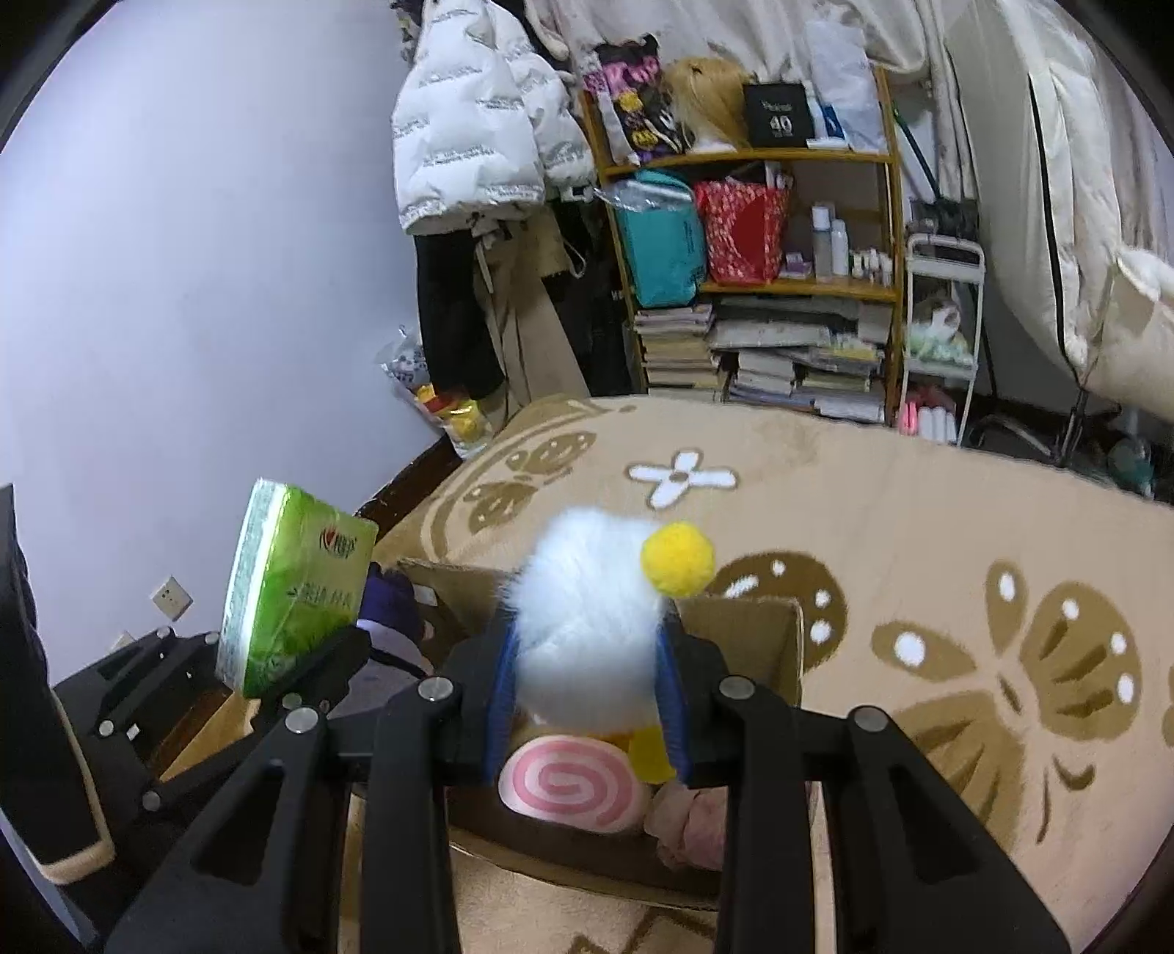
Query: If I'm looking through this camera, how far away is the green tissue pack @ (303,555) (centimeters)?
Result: 12.8cm
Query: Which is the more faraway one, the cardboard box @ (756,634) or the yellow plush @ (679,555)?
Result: the cardboard box
